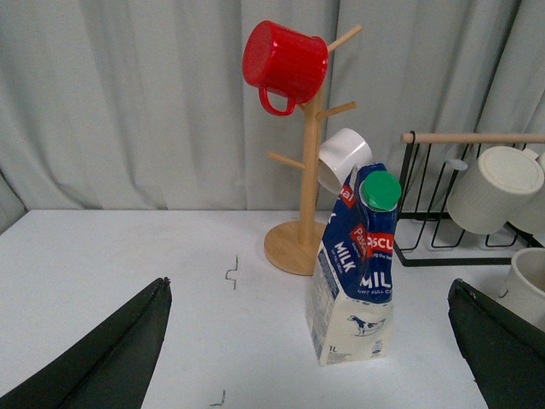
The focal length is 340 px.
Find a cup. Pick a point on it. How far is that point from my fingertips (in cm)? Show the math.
Where the fingertips would meet: at (302, 281), depth ≈ 10.2 cm
Cup: at (284, 61), depth ≈ 32.8 cm
Ahead = object depth - fingertip depth = 32.8 - 10.2 = 22.6 cm
Right of the fingertips ≈ 0.3 cm
Down from the fingertips ≈ -16.4 cm
Straight-line distance = sqrt(ahead^2 + right^2 + down^2) = sqrt(22.6^2 + 0.3^2 + (-16.4)^2) = 27.9 cm
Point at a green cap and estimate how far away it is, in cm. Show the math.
Pixel: (381, 187)
Edge pixels: (367, 177), (395, 205)
Span in pixels = sqrt((395 - 367)^2 + (205 - 177)^2) = 40 px
Real span ≈ 3.1 cm
Distance from the camera = focal length * real span / span in pixels = 340 * 3.1 / 40 = 26.4 cm
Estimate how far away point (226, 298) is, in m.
0.435
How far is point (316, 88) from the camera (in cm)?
35.9
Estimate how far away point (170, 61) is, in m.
0.443
